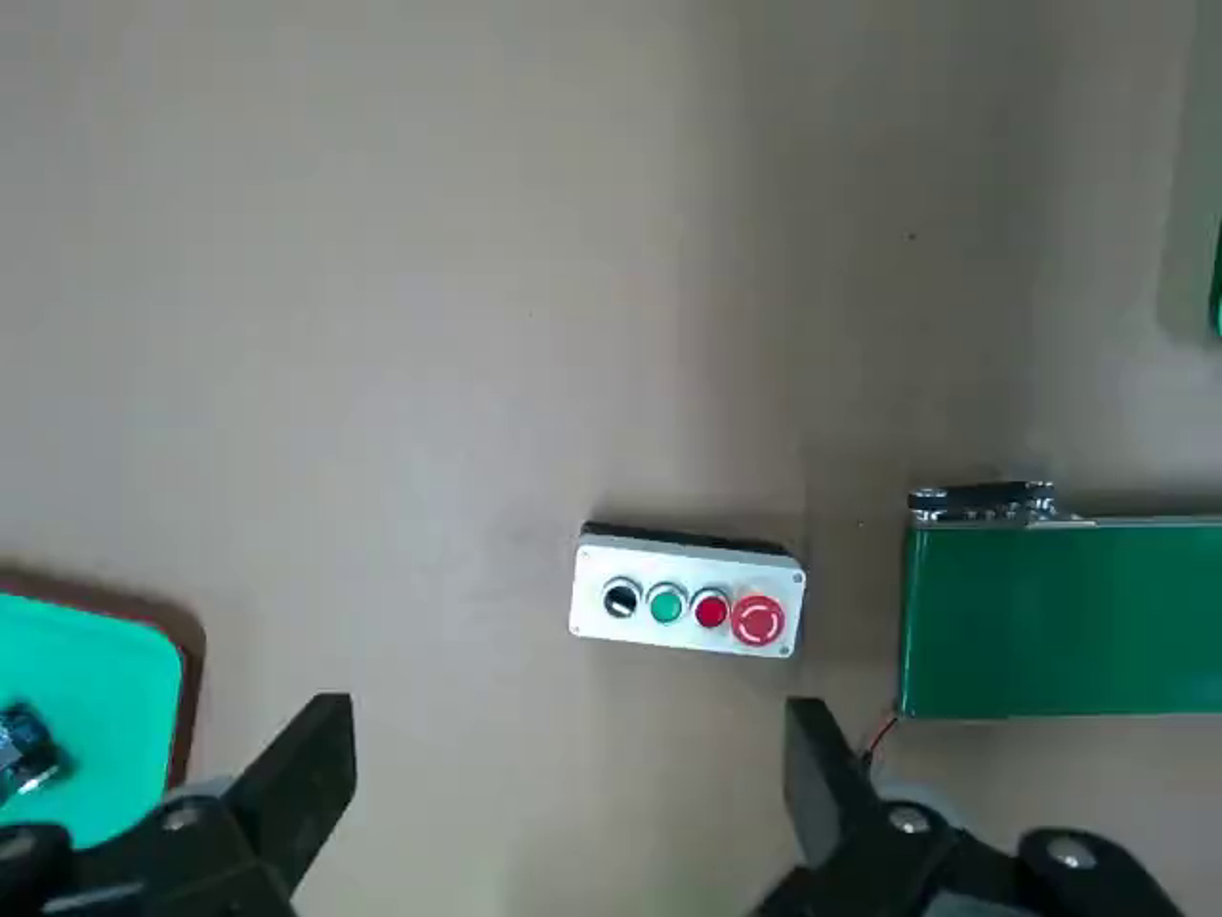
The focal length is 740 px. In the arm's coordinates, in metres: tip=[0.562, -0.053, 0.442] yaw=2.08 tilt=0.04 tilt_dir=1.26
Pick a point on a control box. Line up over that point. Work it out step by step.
Control box: at (688, 591)
Where the gripper would land: (597, 446)
Offset right in the image ≈ 0.066 m
Offset up in the image ≈ -0.099 m
Image right, in the arm's axes = (cos(yaw), sin(yaw)) = (cos(2.08), sin(2.08)) = (-0.487, 0.873)
Image up, in the arm's axes = (-sin(yaw), cos(yaw)) = (-0.873, -0.487)
Move = offset right × image right + offset up × image up = 0.066 × (-0.487, 0.873) + (-0.099) × (-0.873, -0.487) = (0.054, 0.106) m
New position = tip + move = (0.562, -0.053) + (0.054, 0.106) = (0.616, 0.053) m
Length of the move = √(0.054² + 0.106²) = 0.119 m
Lined up to begin with (within 0.02 m)? 0.119 ≥ 0.02, so no
